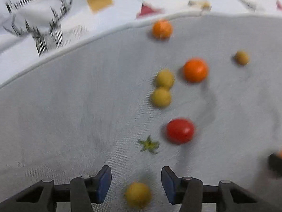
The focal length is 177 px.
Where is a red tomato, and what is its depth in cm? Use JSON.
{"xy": [180, 131], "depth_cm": 19.2}
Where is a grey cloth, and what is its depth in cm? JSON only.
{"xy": [47, 134], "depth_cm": 22.1}
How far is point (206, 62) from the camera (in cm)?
26.2
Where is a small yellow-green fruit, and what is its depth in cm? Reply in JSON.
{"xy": [137, 194], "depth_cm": 16.5}
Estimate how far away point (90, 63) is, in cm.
28.1
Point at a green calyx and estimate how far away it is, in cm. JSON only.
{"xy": [149, 145], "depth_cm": 20.4}
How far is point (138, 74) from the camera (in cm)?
26.0
